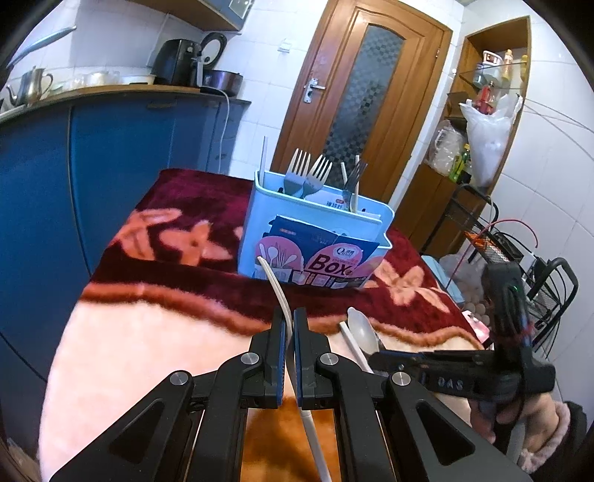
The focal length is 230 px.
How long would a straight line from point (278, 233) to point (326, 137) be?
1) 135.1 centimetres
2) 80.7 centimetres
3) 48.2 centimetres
1
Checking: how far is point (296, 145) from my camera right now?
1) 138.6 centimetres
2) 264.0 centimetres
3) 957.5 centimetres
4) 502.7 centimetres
1
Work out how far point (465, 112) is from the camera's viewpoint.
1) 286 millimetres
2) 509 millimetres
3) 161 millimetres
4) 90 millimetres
2
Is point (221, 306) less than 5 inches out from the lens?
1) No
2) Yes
1
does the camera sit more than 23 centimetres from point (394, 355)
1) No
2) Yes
1
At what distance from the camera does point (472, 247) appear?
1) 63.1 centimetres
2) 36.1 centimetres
1
